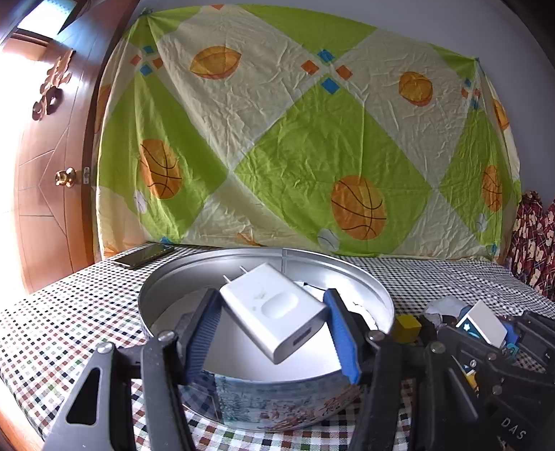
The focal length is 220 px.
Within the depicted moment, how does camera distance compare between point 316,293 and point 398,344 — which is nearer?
point 398,344

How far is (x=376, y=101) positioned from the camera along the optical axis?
46.4cm

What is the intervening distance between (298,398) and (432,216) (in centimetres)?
60.9

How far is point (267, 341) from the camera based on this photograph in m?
0.09

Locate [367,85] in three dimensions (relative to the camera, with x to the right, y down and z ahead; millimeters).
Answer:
(237, -371, 456)

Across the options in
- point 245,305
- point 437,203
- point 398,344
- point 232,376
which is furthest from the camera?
point 437,203

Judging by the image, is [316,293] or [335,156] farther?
[335,156]

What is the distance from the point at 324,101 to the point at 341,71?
11.4cm

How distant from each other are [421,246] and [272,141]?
496 millimetres

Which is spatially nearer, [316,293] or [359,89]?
[316,293]

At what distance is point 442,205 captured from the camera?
503 mm

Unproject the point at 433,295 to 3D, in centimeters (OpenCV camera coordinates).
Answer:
(30.1, 12.9, 32.7)

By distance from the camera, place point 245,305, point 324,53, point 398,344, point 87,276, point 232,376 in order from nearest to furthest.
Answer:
point 398,344 < point 245,305 < point 232,376 < point 87,276 < point 324,53

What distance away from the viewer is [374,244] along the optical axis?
21.24 inches

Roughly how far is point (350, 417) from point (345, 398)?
0.02 m

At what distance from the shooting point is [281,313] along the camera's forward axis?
0.319 ft

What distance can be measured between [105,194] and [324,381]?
2.211 ft

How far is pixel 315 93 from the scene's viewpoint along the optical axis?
0.47 meters

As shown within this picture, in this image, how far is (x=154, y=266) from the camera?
0.40m

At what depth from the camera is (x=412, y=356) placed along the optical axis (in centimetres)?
6.1

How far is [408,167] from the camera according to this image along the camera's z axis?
491 millimetres

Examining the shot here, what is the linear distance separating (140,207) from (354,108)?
62.2 cm

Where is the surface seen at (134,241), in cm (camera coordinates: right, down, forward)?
(-42.3, 4.2, 55.2)
